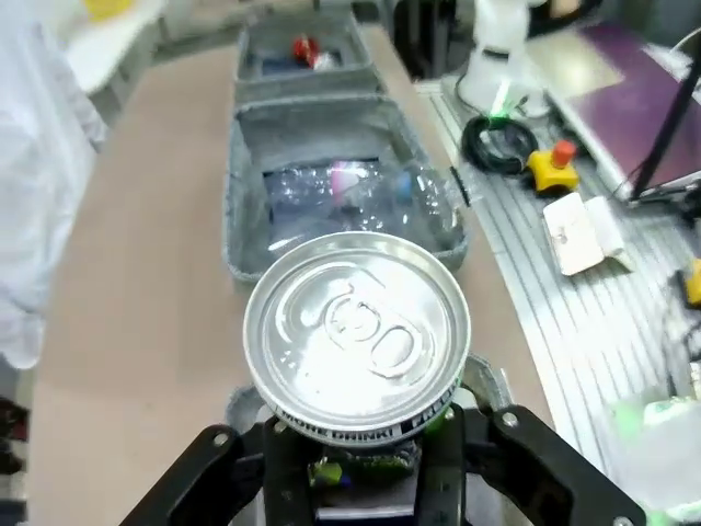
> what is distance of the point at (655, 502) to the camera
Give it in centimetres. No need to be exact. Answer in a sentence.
The camera sees the point at (655, 502) at a depth of 35 centimetres.
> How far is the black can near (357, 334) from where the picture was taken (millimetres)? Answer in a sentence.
The camera sees the black can near (357, 334) at a depth of 92 millimetres.
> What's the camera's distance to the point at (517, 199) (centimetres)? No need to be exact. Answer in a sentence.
The point at (517, 199) sits 68 centimetres from the camera.
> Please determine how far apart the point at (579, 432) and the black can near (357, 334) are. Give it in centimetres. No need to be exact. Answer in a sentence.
Going straight from the point at (579, 432) to the black can near (357, 334) covers 52 centimetres.
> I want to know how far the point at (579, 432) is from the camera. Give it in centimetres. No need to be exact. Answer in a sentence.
The camera sees the point at (579, 432) at a depth of 45 centimetres.
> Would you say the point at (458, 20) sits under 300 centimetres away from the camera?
yes
